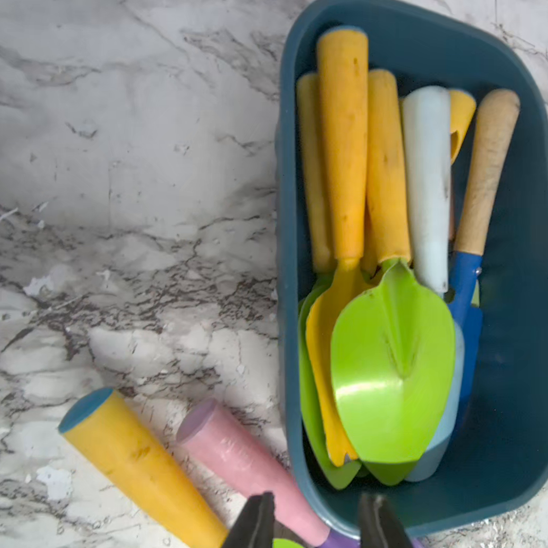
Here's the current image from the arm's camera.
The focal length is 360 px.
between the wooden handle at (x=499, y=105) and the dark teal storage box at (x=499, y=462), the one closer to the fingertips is the dark teal storage box.
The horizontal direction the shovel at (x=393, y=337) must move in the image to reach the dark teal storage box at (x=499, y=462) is right.
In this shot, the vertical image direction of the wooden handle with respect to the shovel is up.
